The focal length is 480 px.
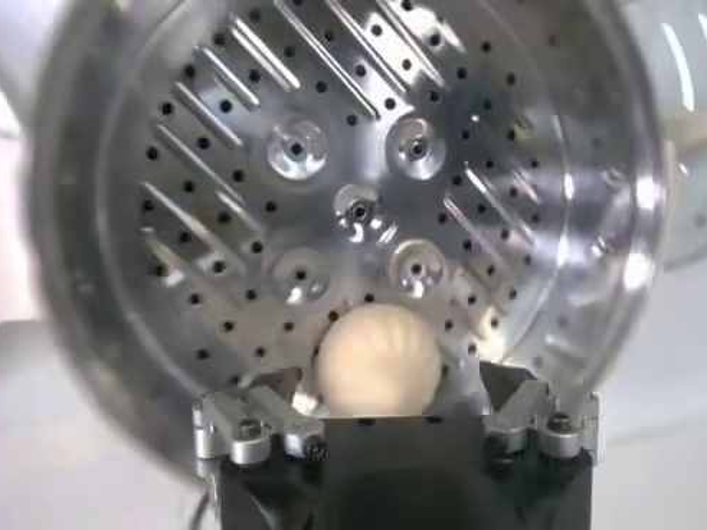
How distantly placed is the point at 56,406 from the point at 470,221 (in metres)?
0.379

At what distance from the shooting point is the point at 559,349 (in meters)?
0.283

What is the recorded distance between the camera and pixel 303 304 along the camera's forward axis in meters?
0.287

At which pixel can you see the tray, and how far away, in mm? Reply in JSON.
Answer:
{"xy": [349, 173], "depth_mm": 279}

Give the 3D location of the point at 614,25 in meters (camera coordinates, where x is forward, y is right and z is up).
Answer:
(0.221, 0.125, 0.115)

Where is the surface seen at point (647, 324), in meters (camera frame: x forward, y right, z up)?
(0.522, 0.337, -0.069)

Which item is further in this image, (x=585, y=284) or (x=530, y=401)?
(x=585, y=284)

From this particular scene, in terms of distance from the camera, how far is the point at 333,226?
0.282 metres

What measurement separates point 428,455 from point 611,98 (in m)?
0.212

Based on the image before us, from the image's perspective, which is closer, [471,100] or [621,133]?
[621,133]

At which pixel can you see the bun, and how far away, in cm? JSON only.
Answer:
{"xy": [376, 360], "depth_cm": 27.0}

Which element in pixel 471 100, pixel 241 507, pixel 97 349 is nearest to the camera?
pixel 241 507

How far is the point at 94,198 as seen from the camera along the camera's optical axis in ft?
0.793

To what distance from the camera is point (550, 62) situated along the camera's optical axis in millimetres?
273

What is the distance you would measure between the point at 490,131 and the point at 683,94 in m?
0.339

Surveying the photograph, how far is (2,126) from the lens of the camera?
1.152ft

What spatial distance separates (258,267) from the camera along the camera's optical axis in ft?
0.915

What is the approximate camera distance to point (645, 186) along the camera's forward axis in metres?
0.243

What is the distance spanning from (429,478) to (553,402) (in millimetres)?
63
